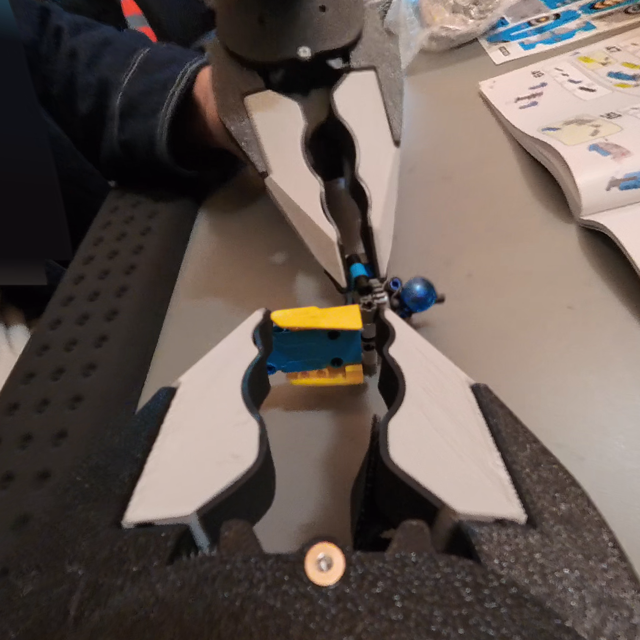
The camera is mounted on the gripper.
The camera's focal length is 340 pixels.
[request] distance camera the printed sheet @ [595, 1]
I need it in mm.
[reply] 334
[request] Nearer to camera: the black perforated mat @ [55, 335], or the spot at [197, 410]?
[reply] spot at [197, 410]
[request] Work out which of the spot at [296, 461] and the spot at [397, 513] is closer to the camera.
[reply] spot at [397, 513]
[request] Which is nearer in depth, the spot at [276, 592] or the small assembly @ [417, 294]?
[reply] spot at [276, 592]
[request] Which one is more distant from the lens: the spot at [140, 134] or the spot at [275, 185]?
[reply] spot at [140, 134]
